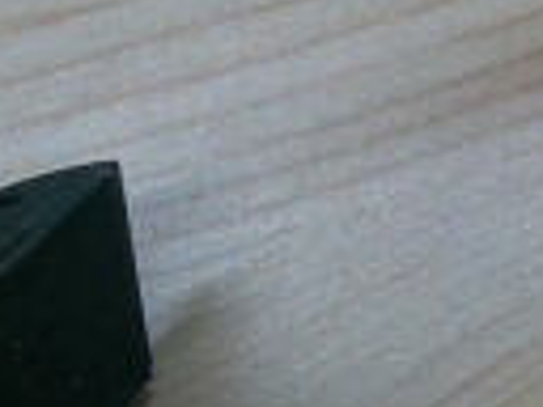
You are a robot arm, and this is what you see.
1. Along the viewing direction, how far away is the spot at <197, 61>?
0.116m
2. Estimate how far from the lens the spot at <519, 256> is.
0.096m
3. Estimate the true distance between the spot at <464, 294> and the spot at <282, 154>.
0.027m
